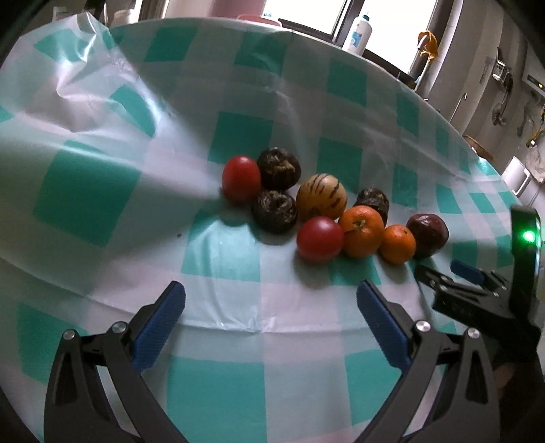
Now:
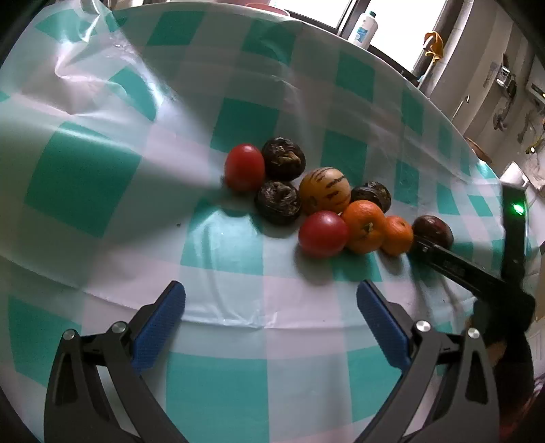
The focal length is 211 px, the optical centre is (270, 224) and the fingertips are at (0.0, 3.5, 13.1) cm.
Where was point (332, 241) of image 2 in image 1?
[328, 245]
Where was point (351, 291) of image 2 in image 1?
[349, 294]
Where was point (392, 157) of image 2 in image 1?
[389, 161]
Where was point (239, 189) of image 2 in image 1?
[237, 200]
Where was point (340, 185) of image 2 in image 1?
[336, 191]
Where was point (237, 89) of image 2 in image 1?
[232, 102]
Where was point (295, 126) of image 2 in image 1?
[289, 135]
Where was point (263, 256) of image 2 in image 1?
[260, 263]
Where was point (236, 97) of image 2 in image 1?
[231, 110]
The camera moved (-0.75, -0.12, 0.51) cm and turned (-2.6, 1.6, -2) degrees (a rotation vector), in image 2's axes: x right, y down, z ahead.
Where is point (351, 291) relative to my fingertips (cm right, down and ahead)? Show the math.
In image 1: (349, 294)
Lens distortion: small
Without the rotation = (349, 294) rotated by (2.6, -1.6, 2) degrees = (339, 285)
Parallax in x = 339 − 351 = -12 px
Pixels from centre = 339 − 270 = 69 px
Depth = (focal length × move right − pixels from centre × move ahead) ÷ parallax = (211 × (-0.75) − 69 × 0.51) ÷ (-12) = (-158.25 − 35.19) ÷ (-12) = -193.44 ÷ (-12) = 16.1 cm
Right of the camera ≈ 6.7 cm
Down from the camera ≈ 5.6 cm
Offset = (right, down, depth) − fingertips = (6.7, 5.6, 16.1) − (0.0, 3.5, 13.1) = (6.7, 2.1, 3.0) cm
Is that point where the fingertips would close? no
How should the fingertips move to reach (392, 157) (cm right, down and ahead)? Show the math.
In image 1: (389, 161)
Lens distortion: too large to triangulate
Estimated depth ≈ 23.0 cm
Right of the camera ≈ 15.8 cm
Down from the camera ≈ -8.6 cm
Offset = (right, down, depth) − fingertips = (15.8, -8.6, 23.0) − (0.0, 3.5, 13.1) = (15.8, -12.1, 9.9) cm
Is that point where the fingertips would close? no
